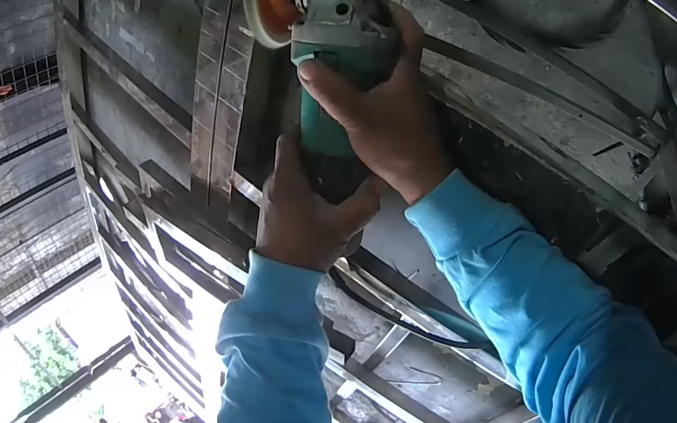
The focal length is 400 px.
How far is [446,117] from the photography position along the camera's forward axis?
0.32 metres

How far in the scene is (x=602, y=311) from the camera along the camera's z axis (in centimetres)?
26.3

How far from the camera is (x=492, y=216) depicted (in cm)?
28.3

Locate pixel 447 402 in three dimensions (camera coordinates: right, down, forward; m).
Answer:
(0.160, 0.294, 0.538)

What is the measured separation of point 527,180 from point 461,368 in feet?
0.99

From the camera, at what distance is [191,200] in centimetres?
52.7

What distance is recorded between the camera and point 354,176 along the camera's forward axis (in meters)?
0.31

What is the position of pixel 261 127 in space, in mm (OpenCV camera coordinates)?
(-85, -92, 429)

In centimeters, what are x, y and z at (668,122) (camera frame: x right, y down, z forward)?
(76.6, -18.1, 67.0)

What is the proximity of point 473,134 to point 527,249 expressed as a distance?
0.11 metres

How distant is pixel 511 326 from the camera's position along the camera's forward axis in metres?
0.29

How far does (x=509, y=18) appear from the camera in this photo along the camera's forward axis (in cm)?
78.0

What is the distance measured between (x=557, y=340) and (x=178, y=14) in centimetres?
55.0

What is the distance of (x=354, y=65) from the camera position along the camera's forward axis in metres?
0.26

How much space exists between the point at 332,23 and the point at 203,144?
0.26 metres

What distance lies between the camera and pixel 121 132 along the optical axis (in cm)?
67.3

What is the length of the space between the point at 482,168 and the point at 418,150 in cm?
8.3
